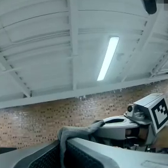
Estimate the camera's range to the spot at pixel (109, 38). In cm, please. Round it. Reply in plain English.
The distance between the lens and the spot at pixel (109, 38) is 138 centimetres.
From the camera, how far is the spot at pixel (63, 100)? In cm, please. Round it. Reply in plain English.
Along the camera's viewing axis, the spot at pixel (63, 100) is 252 centimetres out.
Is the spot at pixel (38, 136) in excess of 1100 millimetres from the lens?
yep
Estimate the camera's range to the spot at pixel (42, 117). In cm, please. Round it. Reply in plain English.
From where the picture was taken, the spot at pixel (42, 117) is about 214 centimetres away.
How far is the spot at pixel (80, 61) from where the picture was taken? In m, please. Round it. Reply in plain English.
The spot at pixel (80, 61) sits 2.13 metres from the camera.
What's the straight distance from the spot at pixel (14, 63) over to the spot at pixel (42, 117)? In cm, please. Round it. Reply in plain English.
Between the spot at pixel (14, 63) and the spot at pixel (42, 117), the distance is 158 centimetres.
